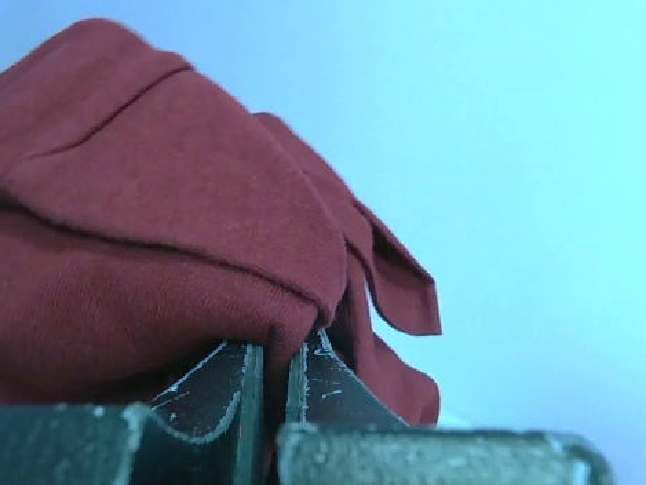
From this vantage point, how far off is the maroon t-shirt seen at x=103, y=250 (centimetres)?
It's 11.0 centimetres away.
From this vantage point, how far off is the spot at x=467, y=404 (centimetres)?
It's 81.0 centimetres away.
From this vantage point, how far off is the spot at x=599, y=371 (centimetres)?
It's 70.5 centimetres away.
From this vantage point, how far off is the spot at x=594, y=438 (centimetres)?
It's 80.9 centimetres away.
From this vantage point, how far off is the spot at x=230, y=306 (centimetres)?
It's 10.2 centimetres away.
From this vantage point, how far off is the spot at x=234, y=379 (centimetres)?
It's 9.1 centimetres away.
